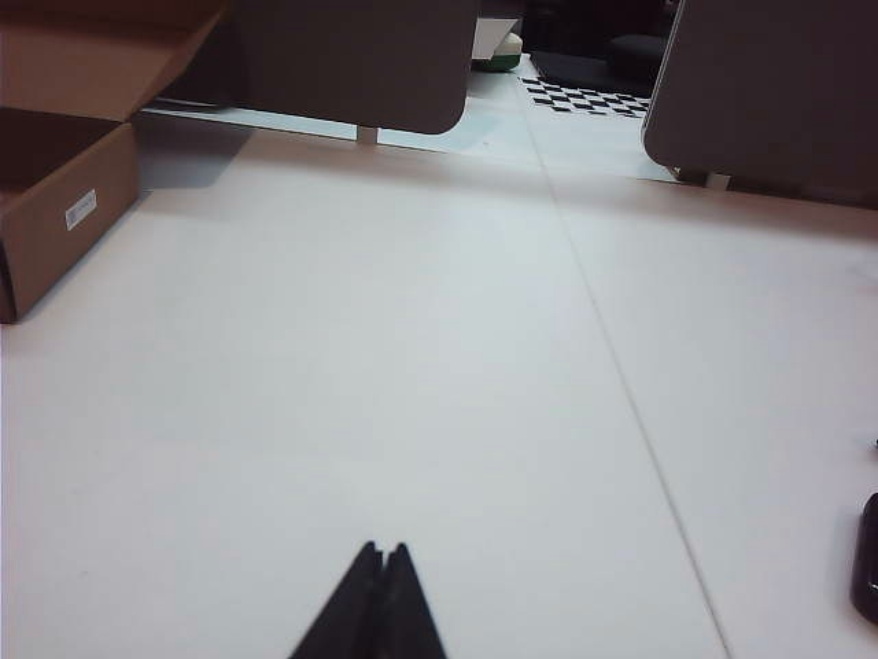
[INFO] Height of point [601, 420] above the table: 0 inches
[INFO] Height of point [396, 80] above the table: 3 inches
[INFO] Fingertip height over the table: 5 inches
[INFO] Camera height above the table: 9 inches
